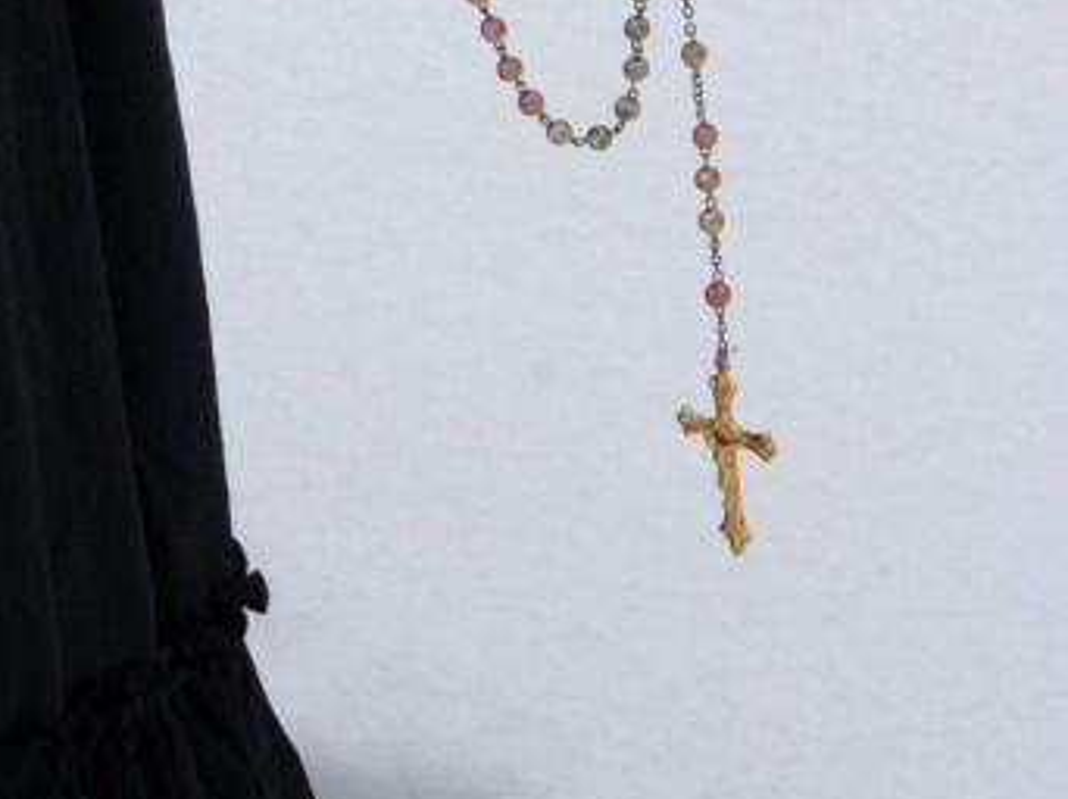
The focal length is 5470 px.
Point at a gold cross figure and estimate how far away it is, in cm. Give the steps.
Position in the image: (729, 454)
Edges: (716, 369), (741, 550)
Size in pixels = √((741 − 716)² + (550 − 369)²) = 183 px
Actual size ≈ 4.3 cm
Depth = focal length × actual size / size in pixels = 5470 × 4.3 / 183 = 128.5 cm
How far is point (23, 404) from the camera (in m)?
1.031
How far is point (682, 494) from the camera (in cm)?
164.7
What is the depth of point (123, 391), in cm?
108.1
